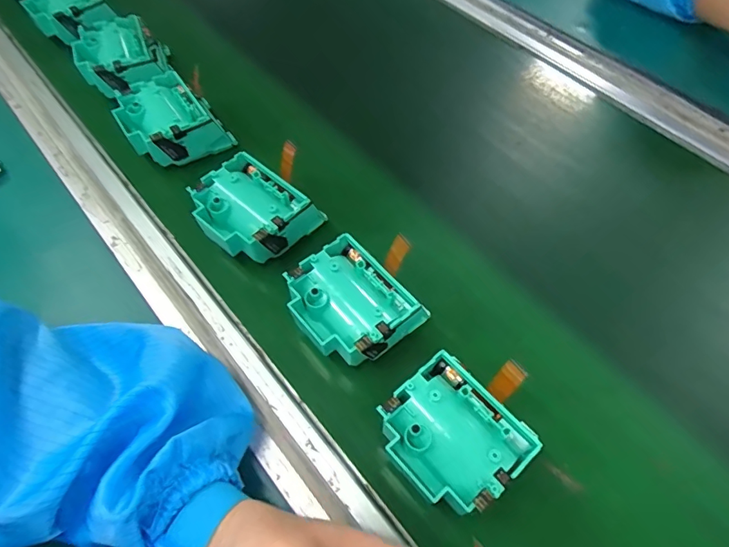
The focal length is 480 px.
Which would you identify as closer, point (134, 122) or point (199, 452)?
point (199, 452)

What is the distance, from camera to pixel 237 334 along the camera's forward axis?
0.33m

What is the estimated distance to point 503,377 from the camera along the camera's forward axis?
0.880ft

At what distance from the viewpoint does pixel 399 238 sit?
30.7 centimetres

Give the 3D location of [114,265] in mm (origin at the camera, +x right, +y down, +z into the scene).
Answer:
(-194, -6, 370)

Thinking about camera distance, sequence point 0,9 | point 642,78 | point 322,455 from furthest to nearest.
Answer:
point 0,9
point 642,78
point 322,455

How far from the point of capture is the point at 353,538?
216mm

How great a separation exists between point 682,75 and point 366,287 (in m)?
0.46

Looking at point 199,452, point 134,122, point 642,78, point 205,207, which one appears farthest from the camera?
point 642,78

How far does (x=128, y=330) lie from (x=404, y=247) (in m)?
0.18

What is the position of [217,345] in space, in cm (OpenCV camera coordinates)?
(-10.0, 4.9, 32.4)

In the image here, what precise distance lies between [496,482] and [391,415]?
2.48 inches

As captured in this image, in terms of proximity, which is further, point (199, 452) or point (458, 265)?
point (458, 265)

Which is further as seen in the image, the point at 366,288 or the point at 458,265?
the point at 458,265

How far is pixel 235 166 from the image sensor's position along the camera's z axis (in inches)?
14.63

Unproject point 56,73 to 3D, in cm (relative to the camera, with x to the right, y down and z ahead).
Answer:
(-39.8, -25.8, 61.7)

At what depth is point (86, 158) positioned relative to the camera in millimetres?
429

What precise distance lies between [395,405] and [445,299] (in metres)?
0.11

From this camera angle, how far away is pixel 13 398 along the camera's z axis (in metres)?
0.24

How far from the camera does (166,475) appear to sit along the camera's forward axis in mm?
228

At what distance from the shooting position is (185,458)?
23.6 cm

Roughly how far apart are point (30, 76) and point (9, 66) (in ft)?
0.11

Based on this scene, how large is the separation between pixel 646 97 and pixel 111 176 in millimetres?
497
